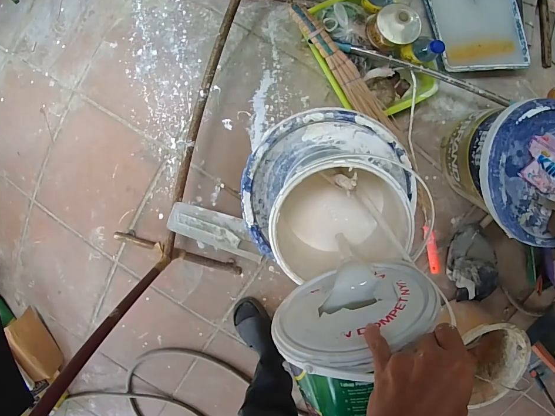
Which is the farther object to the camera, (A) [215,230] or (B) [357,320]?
(A) [215,230]

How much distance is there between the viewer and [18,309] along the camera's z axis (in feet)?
3.683

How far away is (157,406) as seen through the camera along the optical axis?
3.953ft

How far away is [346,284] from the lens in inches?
15.37

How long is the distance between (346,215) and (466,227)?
54.4cm

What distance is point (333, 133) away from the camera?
23.62 inches

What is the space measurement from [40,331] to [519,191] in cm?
157.3

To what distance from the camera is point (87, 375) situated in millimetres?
1204

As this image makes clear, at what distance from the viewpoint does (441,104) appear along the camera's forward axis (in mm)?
896

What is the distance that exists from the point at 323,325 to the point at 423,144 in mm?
741

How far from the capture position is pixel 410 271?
1.276 feet

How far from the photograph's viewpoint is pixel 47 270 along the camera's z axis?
43.41 inches

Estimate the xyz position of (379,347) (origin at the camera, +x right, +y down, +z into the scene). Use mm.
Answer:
(83, 113, 269)

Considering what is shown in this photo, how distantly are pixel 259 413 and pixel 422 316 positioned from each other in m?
0.522

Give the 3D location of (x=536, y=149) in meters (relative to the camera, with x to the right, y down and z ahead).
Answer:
(0.478, -0.135, 0.549)

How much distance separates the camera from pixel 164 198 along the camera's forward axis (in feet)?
3.317

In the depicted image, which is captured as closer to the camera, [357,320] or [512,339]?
[357,320]

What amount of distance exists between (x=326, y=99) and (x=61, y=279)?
1049mm

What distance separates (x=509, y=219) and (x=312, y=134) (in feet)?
1.317

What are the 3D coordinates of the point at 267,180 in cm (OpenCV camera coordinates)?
(-1.7, -4.8, 62.4)
